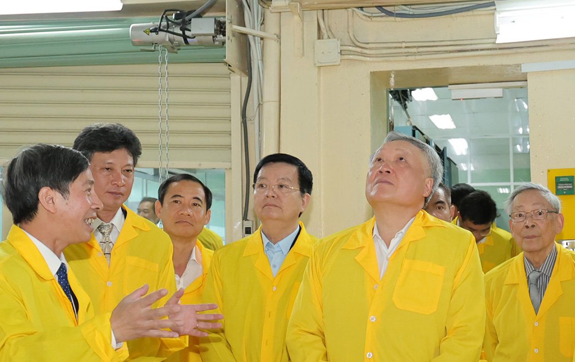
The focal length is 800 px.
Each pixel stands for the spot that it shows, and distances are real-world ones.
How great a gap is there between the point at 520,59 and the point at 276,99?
1.39 metres

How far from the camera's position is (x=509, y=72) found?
4726mm

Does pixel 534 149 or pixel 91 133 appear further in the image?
pixel 534 149

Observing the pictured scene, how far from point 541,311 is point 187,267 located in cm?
161

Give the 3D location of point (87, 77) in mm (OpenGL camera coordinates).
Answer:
(-1272, 660, -5085)

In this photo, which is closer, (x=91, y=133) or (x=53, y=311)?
(x=53, y=311)

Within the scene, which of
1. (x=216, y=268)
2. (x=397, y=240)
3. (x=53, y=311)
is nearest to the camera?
(x=53, y=311)

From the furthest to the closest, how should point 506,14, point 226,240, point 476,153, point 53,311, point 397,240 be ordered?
point 476,153, point 226,240, point 506,14, point 397,240, point 53,311

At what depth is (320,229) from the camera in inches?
181

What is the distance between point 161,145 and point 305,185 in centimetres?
186

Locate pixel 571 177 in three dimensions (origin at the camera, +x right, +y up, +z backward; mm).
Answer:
(1534, 16, -4347)

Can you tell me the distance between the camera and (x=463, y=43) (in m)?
4.55

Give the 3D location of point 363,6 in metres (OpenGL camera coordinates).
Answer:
(0.43, 0.97, -4.51)

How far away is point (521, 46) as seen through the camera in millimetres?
4495

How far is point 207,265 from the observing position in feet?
12.2

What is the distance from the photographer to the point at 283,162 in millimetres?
3378

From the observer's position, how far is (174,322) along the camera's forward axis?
204 cm

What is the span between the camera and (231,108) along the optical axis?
499 cm

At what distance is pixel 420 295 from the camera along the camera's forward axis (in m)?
2.65

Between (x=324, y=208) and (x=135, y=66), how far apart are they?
1.54 m

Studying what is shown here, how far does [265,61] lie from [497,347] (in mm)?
2083

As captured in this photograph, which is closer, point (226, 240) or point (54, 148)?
point (54, 148)

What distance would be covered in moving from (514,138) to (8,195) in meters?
12.1
